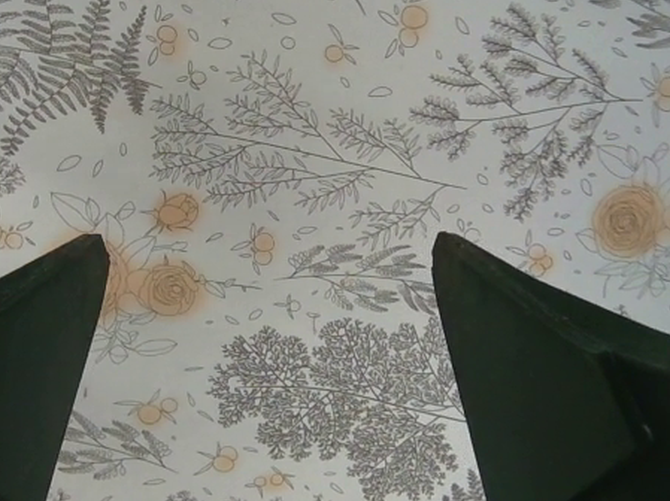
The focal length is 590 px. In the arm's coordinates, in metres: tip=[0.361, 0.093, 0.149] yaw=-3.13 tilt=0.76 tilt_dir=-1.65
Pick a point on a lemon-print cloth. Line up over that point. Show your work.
Lemon-print cloth: at (75, 29)
Where the gripper would land: (247, 181)
Offset right in the image ≈ -0.079 m
Offset up in the image ≈ 0.071 m
Image right, in the arm's axes = (cos(yaw), sin(yaw)) = (cos(-3.13), sin(-3.13)) = (-1.000, -0.012)
Image up, in the arm's axes = (-sin(yaw), cos(yaw)) = (0.012, -1.000)
Move = offset right · image right + offset up · image up = -0.079 · (-1.000, -0.012) + 0.071 · (0.012, -1.000) = (0.080, -0.070) m
Goal = tip + move = (0.361, 0.093) + (0.080, -0.070) = (0.441, 0.023) m
Length of the move = √(0.080² + (-0.070)²) = 0.106 m
Lined up before the move (within 0.02 m)? 0.106 ≥ 0.02, so no
